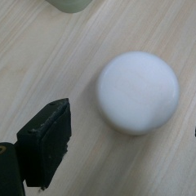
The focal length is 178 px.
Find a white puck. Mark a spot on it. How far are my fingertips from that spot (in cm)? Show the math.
Where the fingertips would meet: pixel (133, 109), depth ≈ 11.4 cm
White puck: pixel (138, 92), depth ≈ 13.0 cm
Forward = object depth - fingertip depth = 13.0 - 11.4 = 1.6 cm
Right of the fingertips ≈ 0.5 cm
Down from the fingertips ≈ -1.1 cm
Distance = √(forward² + right² + down²) = √(1.6² + 0.5² + (-1.1)²) = 2.0 cm
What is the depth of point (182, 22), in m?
0.19
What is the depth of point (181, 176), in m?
0.15
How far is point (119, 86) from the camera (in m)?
0.13
